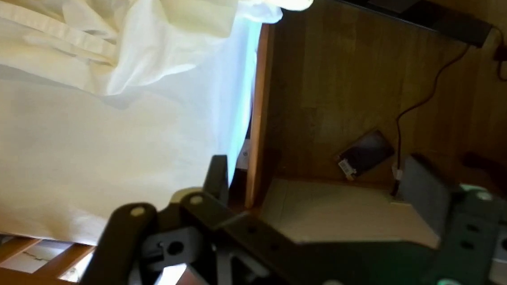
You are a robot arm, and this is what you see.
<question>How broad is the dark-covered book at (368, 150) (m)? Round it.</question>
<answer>0.12 metres</answer>
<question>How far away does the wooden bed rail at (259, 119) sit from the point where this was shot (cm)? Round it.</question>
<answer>66 centimetres</answer>
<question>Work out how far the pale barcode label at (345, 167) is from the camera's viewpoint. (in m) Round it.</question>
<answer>1.21 metres</answer>
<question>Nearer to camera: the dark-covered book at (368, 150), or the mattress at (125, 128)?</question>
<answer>the mattress</answer>
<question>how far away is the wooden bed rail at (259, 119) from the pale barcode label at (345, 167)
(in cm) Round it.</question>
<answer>66 centimetres</answer>
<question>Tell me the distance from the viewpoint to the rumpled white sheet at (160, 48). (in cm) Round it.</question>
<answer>40 centimetres</answer>
